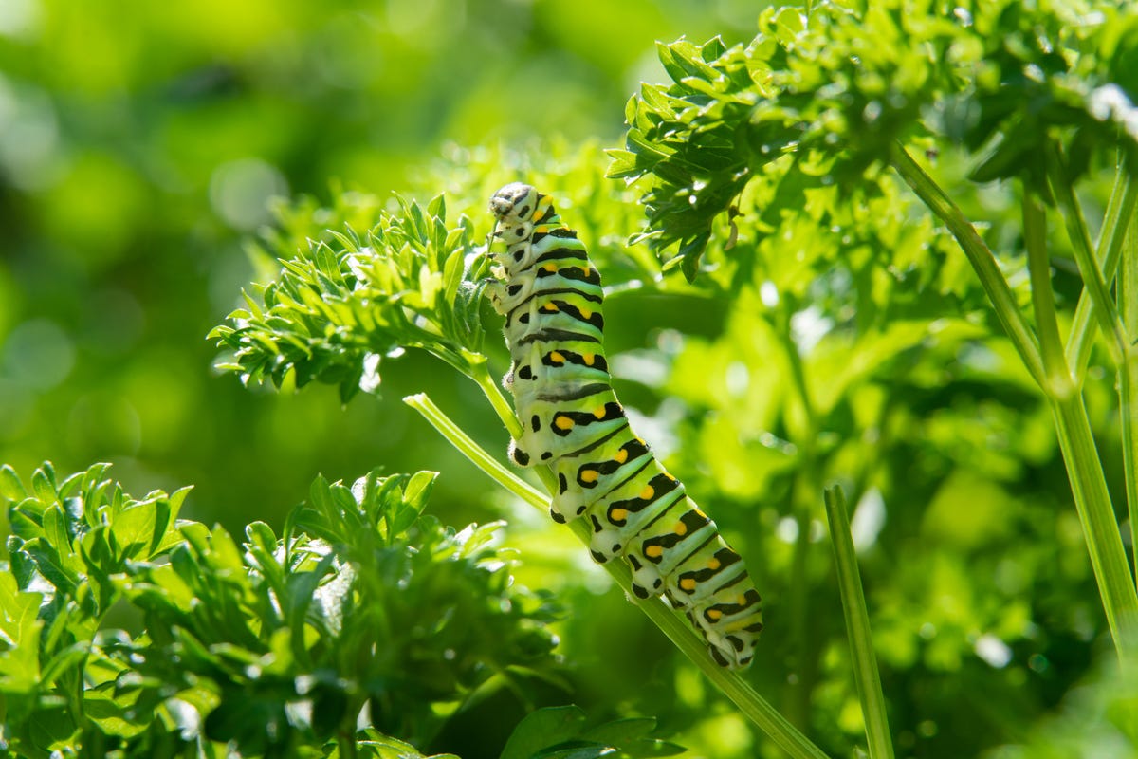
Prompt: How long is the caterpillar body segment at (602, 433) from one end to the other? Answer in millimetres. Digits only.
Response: 45

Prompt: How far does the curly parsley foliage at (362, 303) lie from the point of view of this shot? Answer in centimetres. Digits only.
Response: 13

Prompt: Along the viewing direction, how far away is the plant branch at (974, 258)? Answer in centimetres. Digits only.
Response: 13

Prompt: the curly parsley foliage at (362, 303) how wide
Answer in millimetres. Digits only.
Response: 12

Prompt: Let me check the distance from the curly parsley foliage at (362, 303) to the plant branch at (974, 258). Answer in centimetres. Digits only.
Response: 5

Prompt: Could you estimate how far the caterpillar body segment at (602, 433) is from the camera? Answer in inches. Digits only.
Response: 6

